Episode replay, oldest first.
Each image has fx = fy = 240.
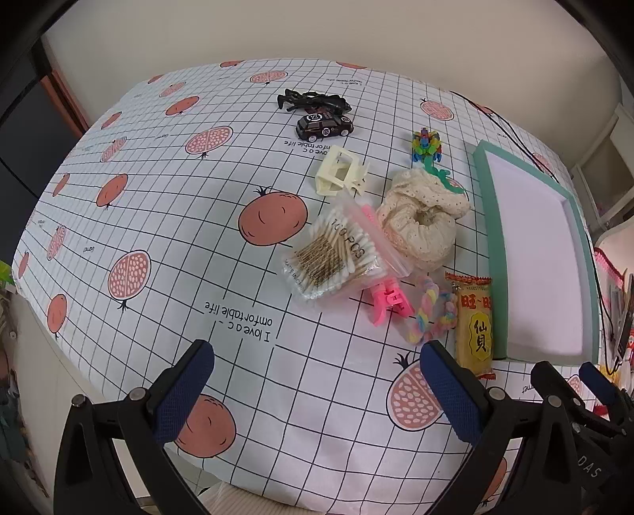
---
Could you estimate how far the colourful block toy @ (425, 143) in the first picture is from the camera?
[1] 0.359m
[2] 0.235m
[2]
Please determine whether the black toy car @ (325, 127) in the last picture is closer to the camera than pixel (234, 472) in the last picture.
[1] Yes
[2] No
[2]
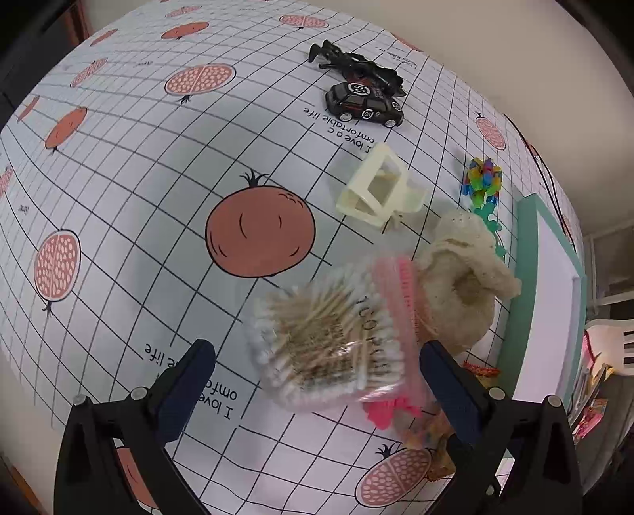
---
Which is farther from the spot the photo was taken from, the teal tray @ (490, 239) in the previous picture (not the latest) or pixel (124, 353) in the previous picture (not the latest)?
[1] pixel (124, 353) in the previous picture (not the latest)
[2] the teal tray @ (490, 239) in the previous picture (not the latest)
[2]
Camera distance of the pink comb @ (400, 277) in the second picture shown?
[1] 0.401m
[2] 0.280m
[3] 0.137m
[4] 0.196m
[3]
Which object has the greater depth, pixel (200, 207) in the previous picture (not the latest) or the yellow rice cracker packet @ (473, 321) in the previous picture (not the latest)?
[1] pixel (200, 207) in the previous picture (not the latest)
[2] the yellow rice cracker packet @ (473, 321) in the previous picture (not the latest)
[1]
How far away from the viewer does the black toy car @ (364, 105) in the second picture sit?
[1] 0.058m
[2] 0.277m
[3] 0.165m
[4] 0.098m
[3]
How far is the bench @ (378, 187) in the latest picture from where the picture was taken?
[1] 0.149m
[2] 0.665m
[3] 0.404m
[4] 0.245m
[1]
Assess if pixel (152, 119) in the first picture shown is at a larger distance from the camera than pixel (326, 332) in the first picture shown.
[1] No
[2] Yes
[2]
